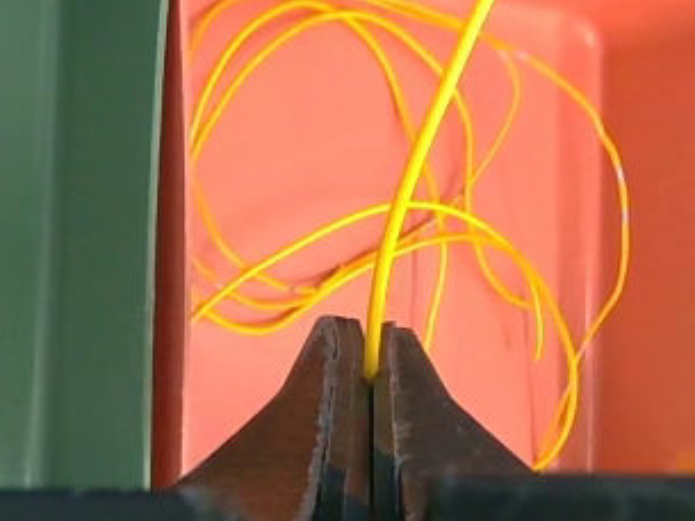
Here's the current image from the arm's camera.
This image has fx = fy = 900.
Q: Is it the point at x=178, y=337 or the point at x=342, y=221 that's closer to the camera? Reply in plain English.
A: The closer one is the point at x=178, y=337.
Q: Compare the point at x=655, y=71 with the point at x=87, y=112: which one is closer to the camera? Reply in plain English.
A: Pretty sure it's the point at x=87, y=112.
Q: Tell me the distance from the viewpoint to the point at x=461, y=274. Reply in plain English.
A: Approximately 27.8 cm.
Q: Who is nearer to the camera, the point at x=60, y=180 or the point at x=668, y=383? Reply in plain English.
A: That would be the point at x=60, y=180.
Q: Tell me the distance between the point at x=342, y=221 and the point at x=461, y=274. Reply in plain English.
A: They're about 4.8 cm apart.
